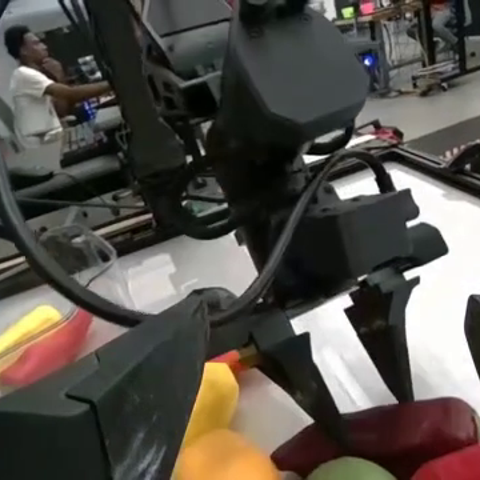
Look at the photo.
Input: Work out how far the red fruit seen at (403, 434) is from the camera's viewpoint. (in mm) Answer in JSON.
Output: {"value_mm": 240}
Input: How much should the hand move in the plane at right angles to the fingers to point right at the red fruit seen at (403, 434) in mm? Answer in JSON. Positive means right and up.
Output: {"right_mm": 50, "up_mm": -128}
